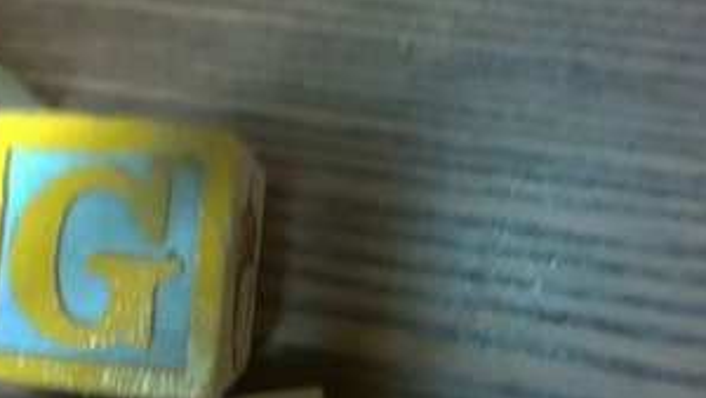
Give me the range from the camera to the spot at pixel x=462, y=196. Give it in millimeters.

112 mm.

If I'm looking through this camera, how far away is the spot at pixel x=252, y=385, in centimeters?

10.9 cm.

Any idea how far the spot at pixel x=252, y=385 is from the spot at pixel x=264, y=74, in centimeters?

4.6 cm.

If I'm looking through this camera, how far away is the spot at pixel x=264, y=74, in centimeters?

11.4 cm.

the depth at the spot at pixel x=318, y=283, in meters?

0.111 m.

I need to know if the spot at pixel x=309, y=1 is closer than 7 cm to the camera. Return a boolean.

False

